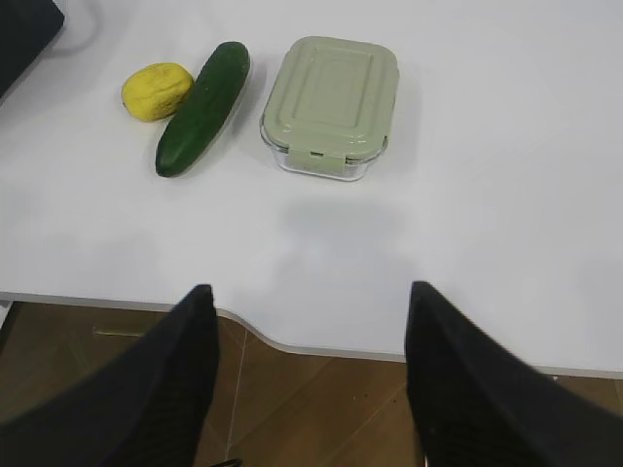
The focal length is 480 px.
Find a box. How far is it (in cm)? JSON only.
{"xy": [331, 102], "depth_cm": 39.5}
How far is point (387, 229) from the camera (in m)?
0.393
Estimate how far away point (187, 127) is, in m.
0.403
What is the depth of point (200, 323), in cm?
10.3
